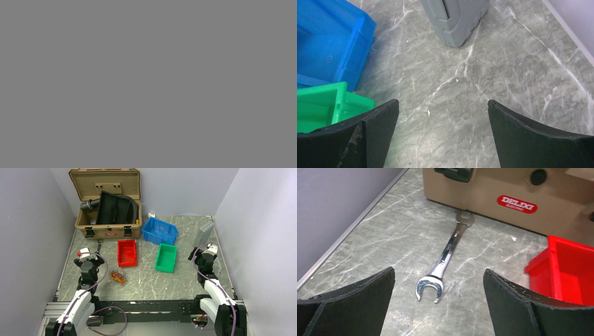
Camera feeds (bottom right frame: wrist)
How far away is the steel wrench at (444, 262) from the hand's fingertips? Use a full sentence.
Distance from the claw tips to the steel wrench at (444, 262) is estimated at 5.4 inches.
